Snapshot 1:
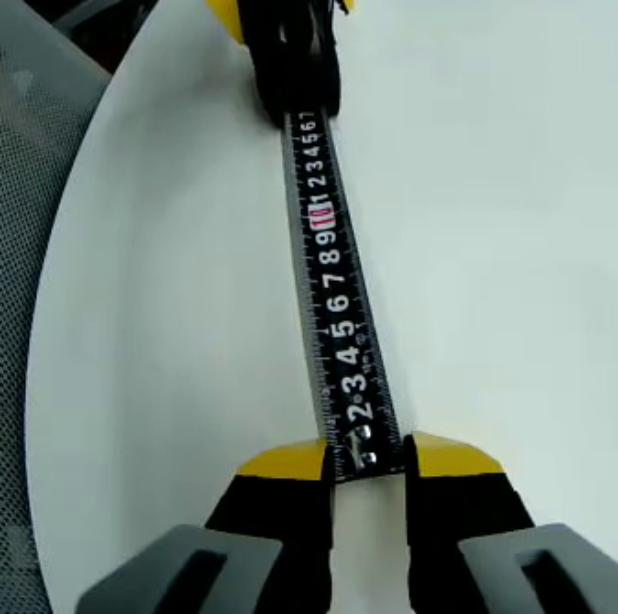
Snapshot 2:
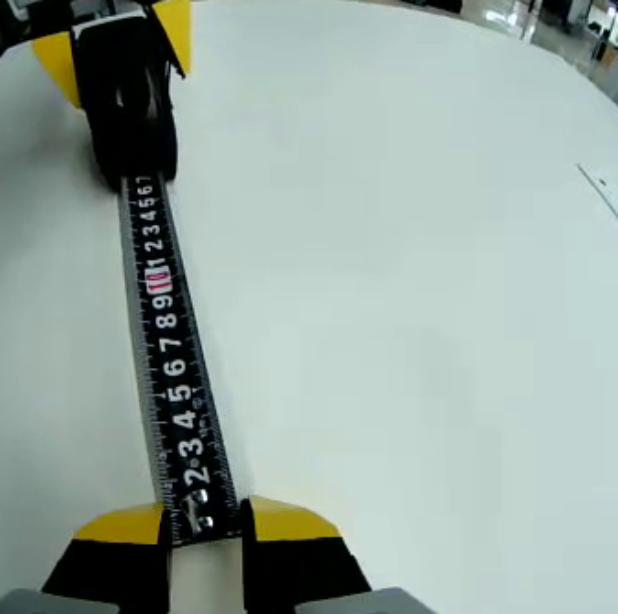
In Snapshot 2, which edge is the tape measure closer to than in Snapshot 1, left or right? left
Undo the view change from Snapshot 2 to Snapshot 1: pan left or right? right
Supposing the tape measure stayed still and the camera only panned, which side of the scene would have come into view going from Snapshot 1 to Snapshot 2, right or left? right
